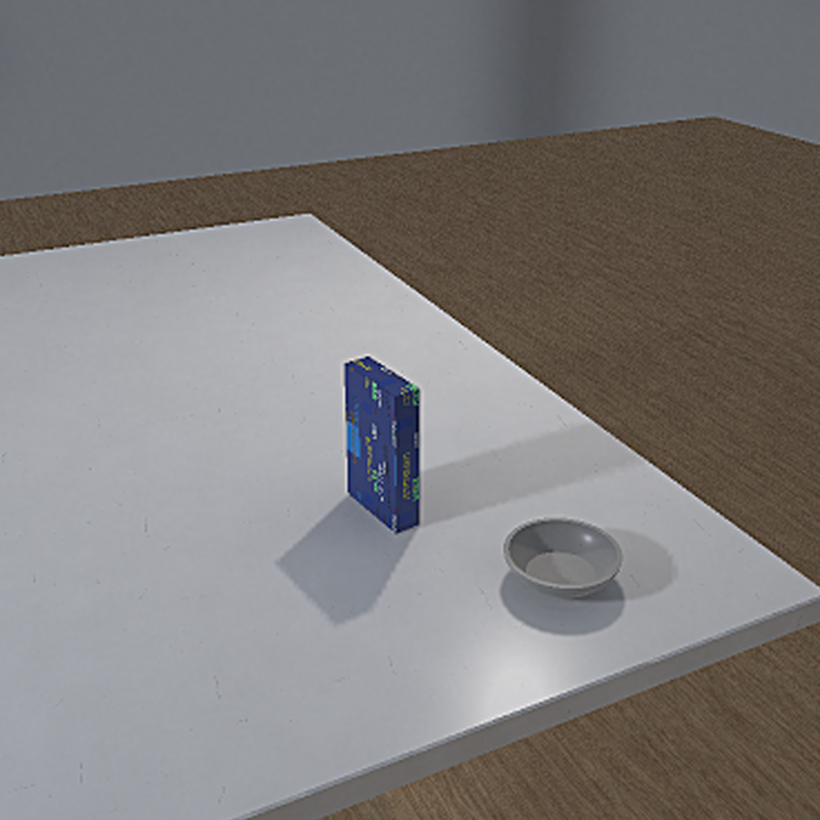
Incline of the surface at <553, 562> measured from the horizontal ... 2°
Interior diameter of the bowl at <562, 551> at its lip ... 9.4 centimeters
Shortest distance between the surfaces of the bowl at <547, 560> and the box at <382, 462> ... 9.6 centimeters
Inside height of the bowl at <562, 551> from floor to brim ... 2.3 centimeters
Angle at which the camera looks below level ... 28°
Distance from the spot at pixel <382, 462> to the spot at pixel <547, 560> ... 17.4 centimeters
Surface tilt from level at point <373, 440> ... 90°
